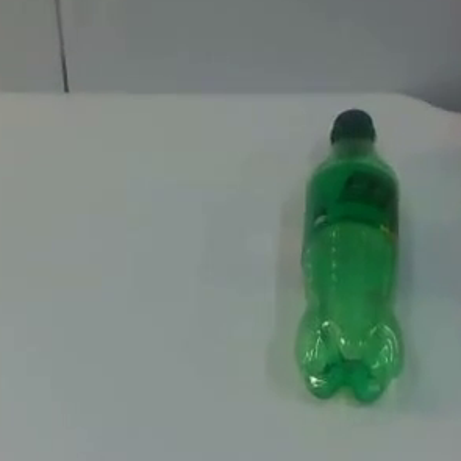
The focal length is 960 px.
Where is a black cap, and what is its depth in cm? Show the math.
Position in the image: (353, 124)
Opposite edges: (333, 126), (372, 125)
Apparent span = sqrt((372 - 333)^2 + (126 - 125)^2) = 39 px
Real span ≈ 2.6 cm
Distance from the camera = focal length * real span / apparent span = 960 * 2.6 / 39 = 64.0 cm
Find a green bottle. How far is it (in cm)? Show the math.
Position in the image: (350, 346)
Opposite edges: (302, 256), (396, 256)
Apparent span = 396 - 302 = 94 px
Real span ≈ 5.4 cm
Distance from the camera = focal length * real span / apparent span = 960 * 5.4 / 94 = 55.1 cm
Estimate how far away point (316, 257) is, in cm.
57.3
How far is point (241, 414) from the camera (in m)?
0.55
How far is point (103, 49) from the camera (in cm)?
74.4
